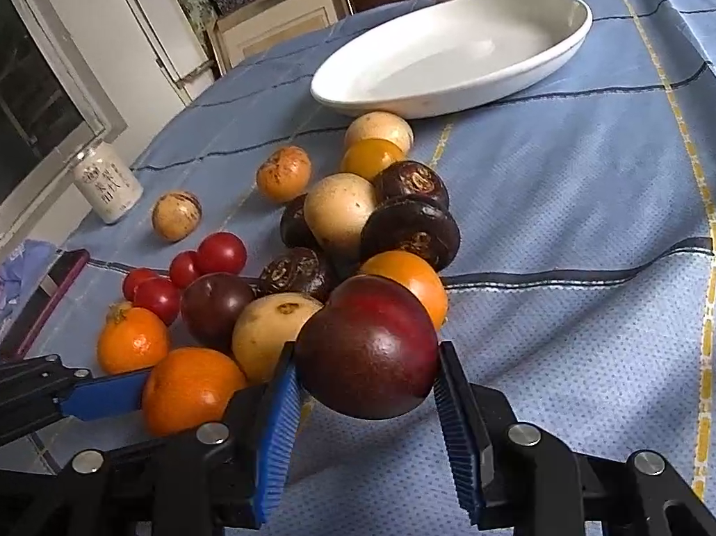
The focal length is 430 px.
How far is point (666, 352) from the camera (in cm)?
12.0
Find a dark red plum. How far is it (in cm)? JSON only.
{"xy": [371, 345], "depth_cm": 10.3}
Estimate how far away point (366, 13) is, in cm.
68.4
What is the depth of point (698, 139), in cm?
18.3
